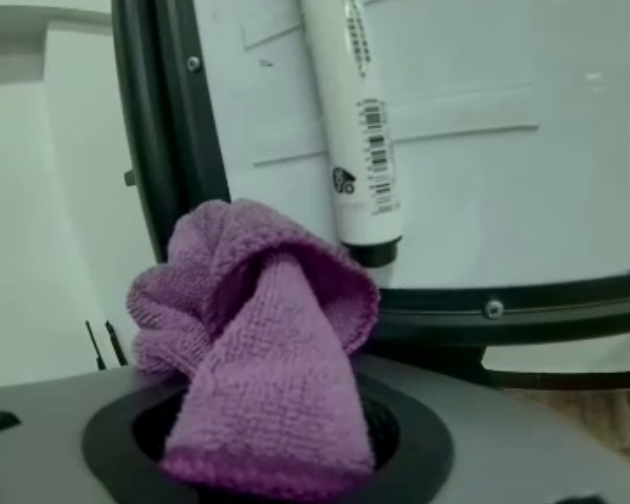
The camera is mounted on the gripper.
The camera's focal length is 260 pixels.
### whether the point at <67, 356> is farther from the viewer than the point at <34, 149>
Yes.

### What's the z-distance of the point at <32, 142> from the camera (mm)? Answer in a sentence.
The picture puts the point at <32, 142> at a depth of 442 mm.

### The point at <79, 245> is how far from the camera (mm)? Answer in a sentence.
The point at <79, 245> is at a depth of 597 mm.

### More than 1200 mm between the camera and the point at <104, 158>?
No.

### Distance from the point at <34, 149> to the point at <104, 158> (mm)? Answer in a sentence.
The straight-line distance between the point at <104, 158> and the point at <34, 149> is 215 mm.

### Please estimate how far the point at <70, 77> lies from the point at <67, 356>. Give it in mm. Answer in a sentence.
Going straight from the point at <70, 77> to the point at <67, 356> covers 858 mm.

